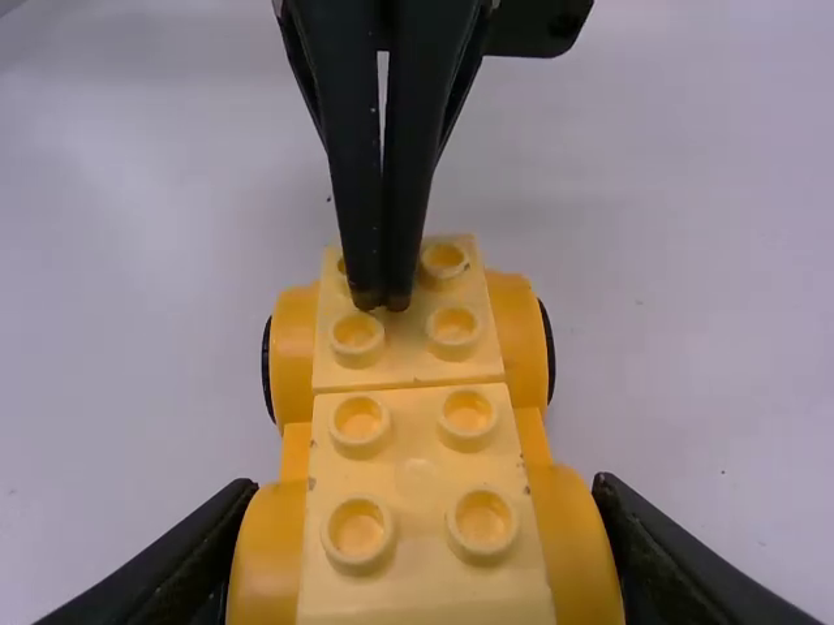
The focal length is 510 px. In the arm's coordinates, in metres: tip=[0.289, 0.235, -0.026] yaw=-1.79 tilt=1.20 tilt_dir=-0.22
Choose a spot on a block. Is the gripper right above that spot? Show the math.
Block: pixel (421, 533)
Spot straight below the gripper: (422, 505)
Gap right in the picture ≈ 0.000 m
Gap up in the picture ≈ -0.014 m
Picture right, in the arm's axes = (cos(yaw), sin(yaw)) = (cos(-1.79), sin(-1.79)) = (-0.217, -0.976)
Picture up, in the arm's axes = (-sin(yaw), cos(yaw)) = (0.976, -0.217)
Move = gap right * picture right + gap up * picture up = 0.000 * (-0.217, -0.976) + (-0.014) * (0.976, -0.217) = (-0.014, 0.003) m
Target = tip + move = (0.289, 0.235) + (-0.014, 0.003) = (0.275, 0.238) m
Distance to move = sqrt((-0.014)^2 + 0.003^2) = 0.014 m
Lined up (within 0.02 m)? 0.014 < 0.02, so yes
